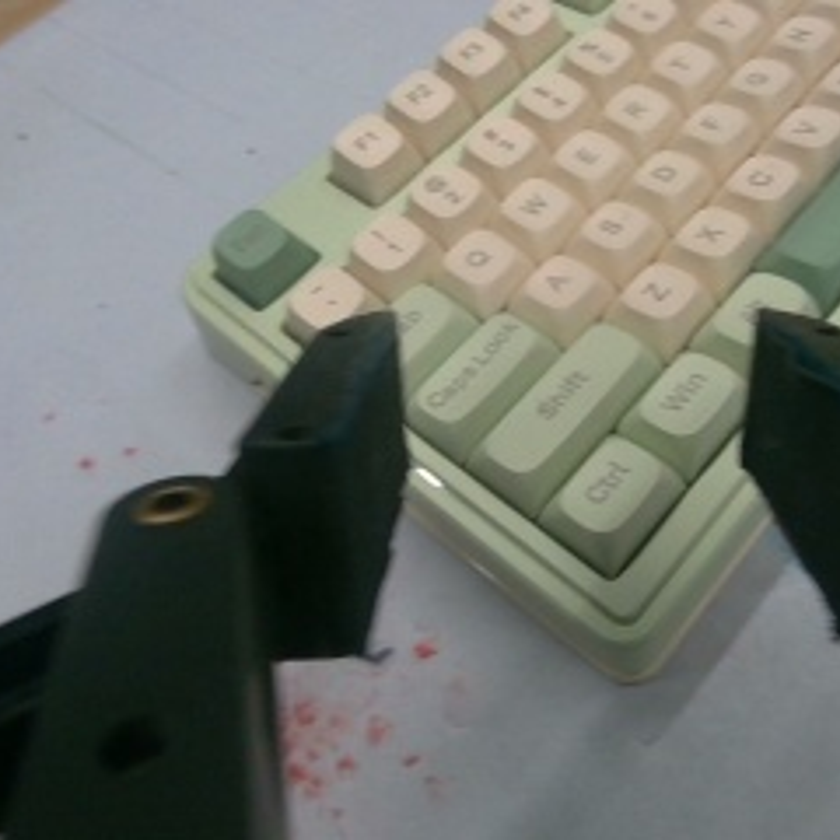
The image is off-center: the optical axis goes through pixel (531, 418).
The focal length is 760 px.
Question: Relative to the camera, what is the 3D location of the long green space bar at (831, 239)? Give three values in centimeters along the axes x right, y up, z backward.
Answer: (6.1, 3.7, -15.5)

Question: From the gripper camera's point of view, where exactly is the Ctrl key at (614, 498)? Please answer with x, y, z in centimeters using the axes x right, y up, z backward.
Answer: (1.4, -1.4, -13.4)

